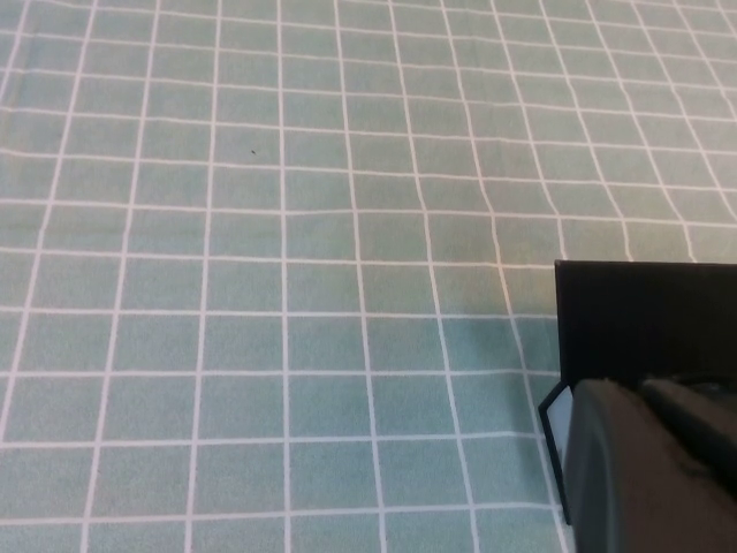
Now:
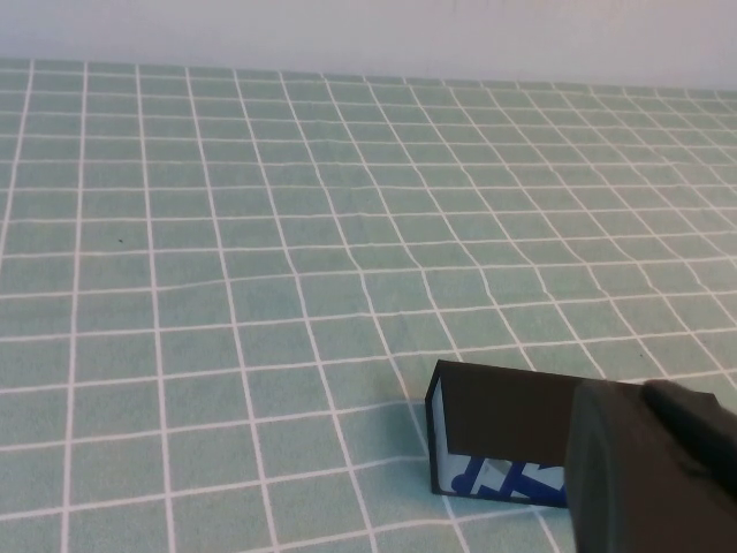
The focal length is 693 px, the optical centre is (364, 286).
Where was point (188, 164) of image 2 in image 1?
[324, 60]
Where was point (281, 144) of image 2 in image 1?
[424, 40]
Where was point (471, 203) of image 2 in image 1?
[625, 133]
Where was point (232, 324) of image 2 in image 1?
[356, 261]
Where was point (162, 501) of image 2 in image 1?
[281, 445]
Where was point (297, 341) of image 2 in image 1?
[419, 289]
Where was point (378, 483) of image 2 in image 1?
[484, 456]
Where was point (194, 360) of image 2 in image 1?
[317, 298]
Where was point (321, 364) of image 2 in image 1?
[441, 318]
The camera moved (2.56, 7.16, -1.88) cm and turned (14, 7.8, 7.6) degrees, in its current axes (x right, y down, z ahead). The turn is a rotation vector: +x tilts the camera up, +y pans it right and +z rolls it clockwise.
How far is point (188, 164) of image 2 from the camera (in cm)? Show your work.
Same point in image 1: (324, 60)
Lens distortion: small
Without the rotation = (324, 60) rotated by (-14, -7.8, -7.6) degrees = (214, 247)
Parallax in y = 247 − 164 = 83 px
Pixels from centre = 247 − 286 = -39 px
Depth = (focal length × move down − pixels from centre × move ahead) / parallax = (693 × 7.16 − (-39) × (-1.88)) / 83 = (4961.88 − 73.32) / 83 = 4888.56 / 83 = 58.9 cm
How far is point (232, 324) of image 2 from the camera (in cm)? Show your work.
Same point in image 1: (356, 261)
Lens distortion: small
Without the rotation = (356, 261) rotated by (-14, -7.8, -7.6) degrees = (268, 441)
Parallax in y = 441 − 324 = 117 px
Pixels from centre = 441 − 286 = 155 px
Depth = (focal length × move down − pixels from centre × move ahead) / parallax = (693 × 7.16 − 155 × (-1.88)) / 117 = (4961.88 − (-291.4)) / 117 = 5253.28 / 117 = 44.9 cm
